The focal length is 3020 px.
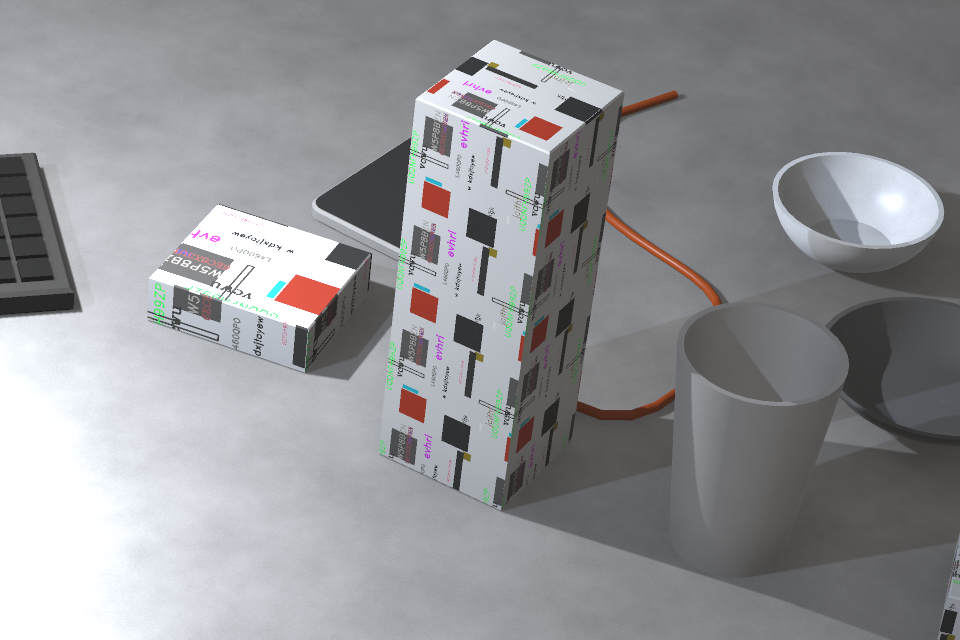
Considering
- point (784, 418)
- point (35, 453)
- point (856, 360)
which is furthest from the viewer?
point (856, 360)

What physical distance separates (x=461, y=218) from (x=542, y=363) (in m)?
0.09

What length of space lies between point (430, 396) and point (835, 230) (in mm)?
331

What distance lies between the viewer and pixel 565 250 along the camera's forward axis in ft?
4.56

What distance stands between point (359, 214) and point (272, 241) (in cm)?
7.8

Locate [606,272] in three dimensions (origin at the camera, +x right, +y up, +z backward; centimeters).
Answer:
(6.8, 2.5, -162.0)

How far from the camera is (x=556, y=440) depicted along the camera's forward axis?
147.6 cm

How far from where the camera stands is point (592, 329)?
1.58 m

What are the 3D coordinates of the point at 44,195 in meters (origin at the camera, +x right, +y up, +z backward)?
(-0.231, 0.066, -1.599)

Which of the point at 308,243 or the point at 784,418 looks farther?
the point at 308,243

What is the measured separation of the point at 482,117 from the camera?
134.6cm

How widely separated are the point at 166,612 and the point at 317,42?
514 millimetres

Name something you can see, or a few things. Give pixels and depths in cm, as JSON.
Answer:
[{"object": "bowl", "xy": [856, 210], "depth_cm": 168.0}]

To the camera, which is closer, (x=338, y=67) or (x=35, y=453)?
(x=35, y=453)

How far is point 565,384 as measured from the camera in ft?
4.78

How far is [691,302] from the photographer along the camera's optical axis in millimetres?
1605

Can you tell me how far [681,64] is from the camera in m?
1.80

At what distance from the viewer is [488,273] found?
4.526 ft
